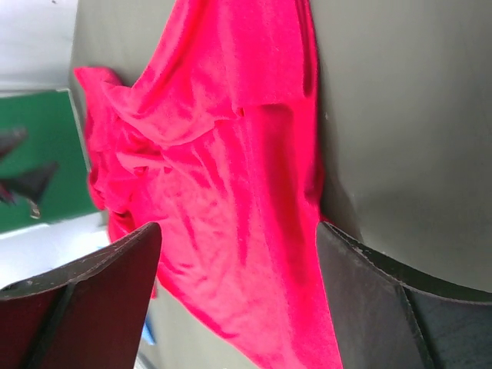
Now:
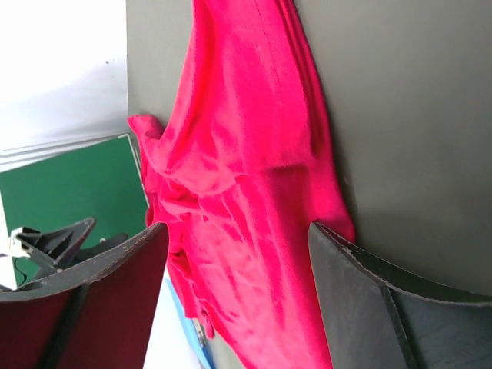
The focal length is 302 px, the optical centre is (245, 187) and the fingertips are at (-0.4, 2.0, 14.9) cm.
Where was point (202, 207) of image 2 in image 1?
[166, 157]
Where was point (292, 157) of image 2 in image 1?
[285, 95]
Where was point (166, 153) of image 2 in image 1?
[142, 94]
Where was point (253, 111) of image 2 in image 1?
[247, 55]
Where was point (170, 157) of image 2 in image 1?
[144, 100]
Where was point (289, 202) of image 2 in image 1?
[272, 139]
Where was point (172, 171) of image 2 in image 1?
[143, 116]
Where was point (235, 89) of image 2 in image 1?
[232, 33]
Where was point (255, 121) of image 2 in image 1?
[249, 64]
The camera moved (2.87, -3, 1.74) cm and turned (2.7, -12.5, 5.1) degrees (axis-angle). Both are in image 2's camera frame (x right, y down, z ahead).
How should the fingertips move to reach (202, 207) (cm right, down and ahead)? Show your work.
Match in image 1: (166, 157)
Lens distortion: small
Corrected for the turn = (166, 157) rotated by (-2.7, 12.5, -5.1) degrees = (232, 176)
Shift in y = 176 - 207 = -31 px
Pixels from centre = 176 - 187 = -11 px
Depth = (focal length × move down - pixels from centre × move ahead) / shift = (302 × (-3) - (-11) × 1.74) / (-31) = (-906 - (-19.14)) / (-31) = -886.86 / (-31) = 28.6 cm
Right of the camera = (x - centre x) × depth / focal length = (202 - 245) × 28.6 / 302 = -4.1 cm
Down from the camera = (y - centre y) × depth / focal length = (207 - 187) × 28.6 / 302 = 1.9 cm
Offset = (right, down, depth) - fingertips = (-4.1, 1.9, 28.6) - (-0.4, 2.0, 14.9) = (-3.7, -0.1, 13.7) cm
Between the fingers? no
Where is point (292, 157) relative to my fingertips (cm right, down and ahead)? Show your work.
Match in image 1: (285, 95)
Lens distortion: small
Corrected for the turn = (285, 95) rotated by (-2.7, 12.5, -5.1) degrees = (346, 100)
Shift in y = 100 - 157 = -57 px
Pixels from centre = 100 - 187 = -87 px
Depth = (focal length × move down - pixels from centre × move ahead) / shift = (302 × (-3) - (-87) × 1.74) / (-57) = (-906 - (-151.38)) / (-57) = -754.62 / (-57) = 13.2 cm
Right of the camera = (x - centre x) × depth / focal length = (292 - 245) × 13.2 / 302 = 2.1 cm
Down from the camera = (y - centre y) × depth / focal length = (157 - 187) × 13.2 / 302 = -1.3 cm
Offset = (right, down, depth) - fingertips = (2.1, -1.3, 13.2) - (-0.4, 2.0, 14.9) = (2.5, -3.3, -1.7) cm
Between the fingers? no
